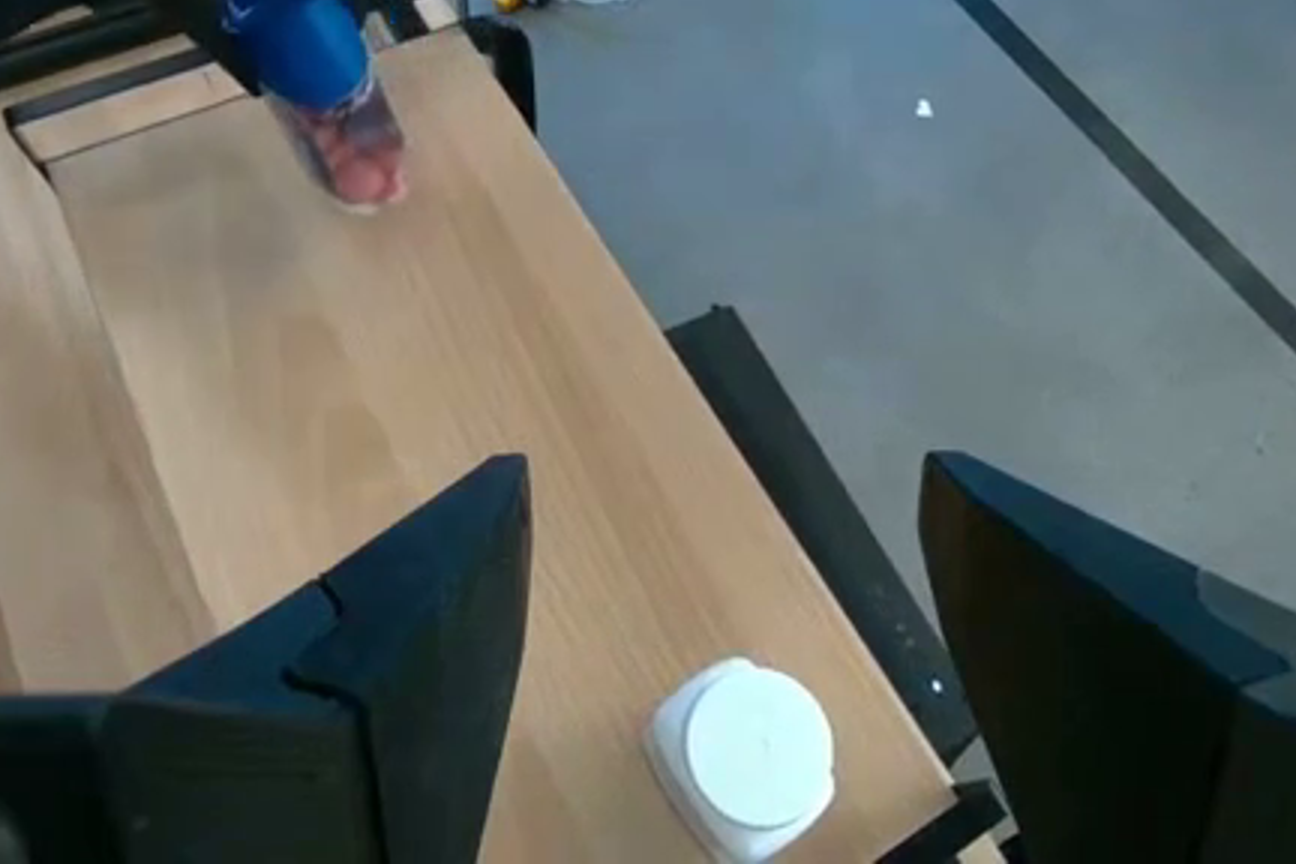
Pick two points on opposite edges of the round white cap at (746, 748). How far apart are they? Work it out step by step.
True size ≈ 3.8 cm
Edges: (685, 748), (832, 748)
Size in pixels = 832 − 685 = 147 px
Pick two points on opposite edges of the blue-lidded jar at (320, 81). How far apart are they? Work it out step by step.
True size ≈ 3.9 cm
Edges: (274, 107), (368, 55)
Size in pixels = √((368 − 274)² + (107 − 55)²) = 107 px
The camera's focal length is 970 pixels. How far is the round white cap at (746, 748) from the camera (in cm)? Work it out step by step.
Depth = focal length × true size ÷ size in pixels = 970 × 3.8 ÷ 147 = 25.1 cm
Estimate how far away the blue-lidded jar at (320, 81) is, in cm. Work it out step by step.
Depth = focal length × true size ÷ size in pixels = 970 × 3.9 ÷ 107 = 35.4 cm
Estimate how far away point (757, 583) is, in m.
0.360
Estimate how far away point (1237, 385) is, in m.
1.584
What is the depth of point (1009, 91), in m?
1.870
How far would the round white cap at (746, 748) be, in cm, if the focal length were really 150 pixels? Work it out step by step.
Depth = focal length × true size ÷ size in pixels = 150 × 3.8 ÷ 147 = 3.9 cm
